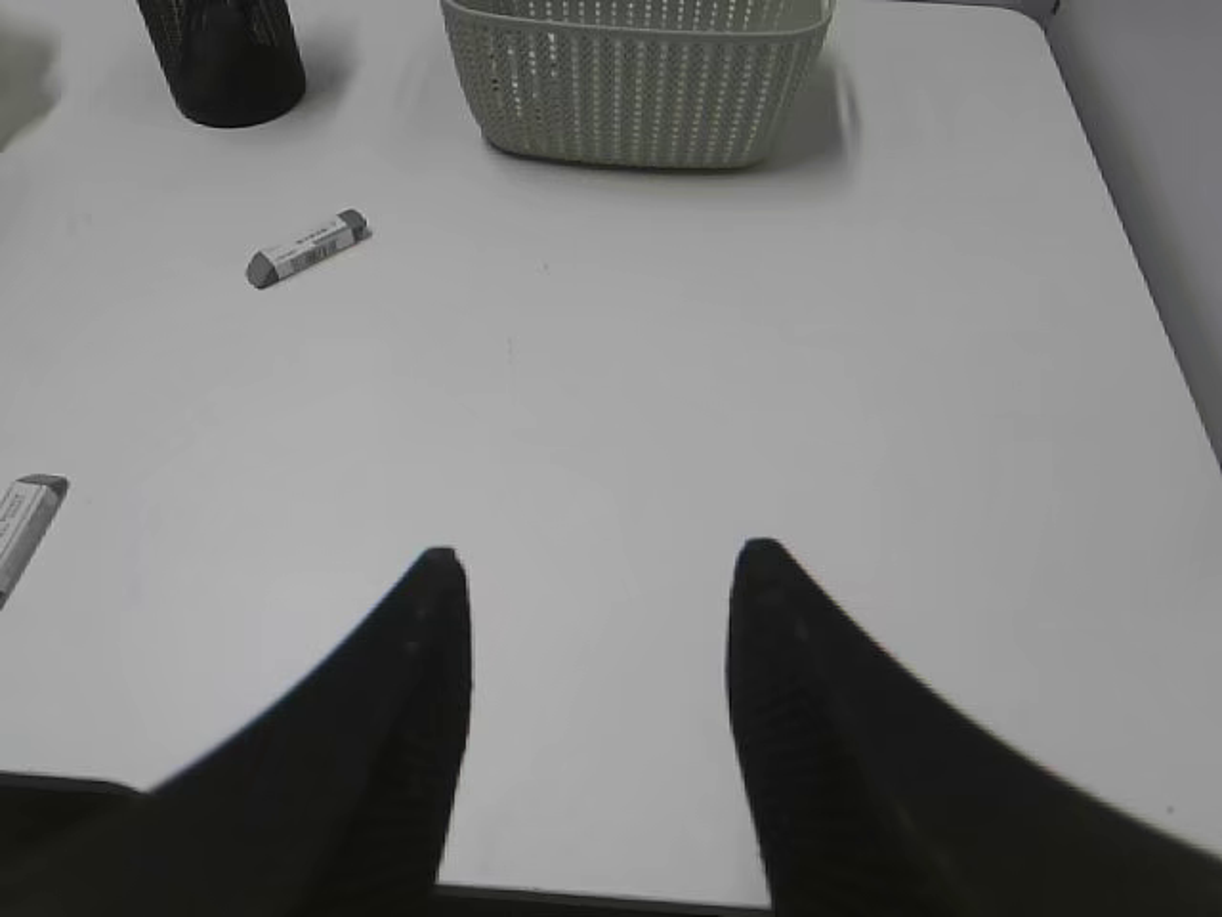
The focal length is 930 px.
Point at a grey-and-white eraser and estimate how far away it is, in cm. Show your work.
Position in the image: (277, 262)
Edge pixels: (249, 276), (364, 221)
Apparent size = √((364 − 249)² + (276 − 221)²) = 127 px
Real size ≈ 6.5 cm
Distance from the camera = focal length × real size ÷ apparent size = 930 × 6.5 ÷ 127 = 47.6 cm
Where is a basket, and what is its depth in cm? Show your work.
Position in the image: (659, 85)
Edge pixels: (463, 84), (797, 84)
Apparent size = 797 − 463 = 334 px
Real size ≈ 18.0 cm
Distance from the camera = focal length × real size ÷ apparent size = 930 × 18.0 ÷ 334 = 50.1 cm
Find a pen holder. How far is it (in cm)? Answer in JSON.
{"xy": [226, 52], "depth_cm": 52.7}
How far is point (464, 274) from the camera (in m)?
0.481
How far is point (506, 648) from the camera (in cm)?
35.3
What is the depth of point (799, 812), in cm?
9.1
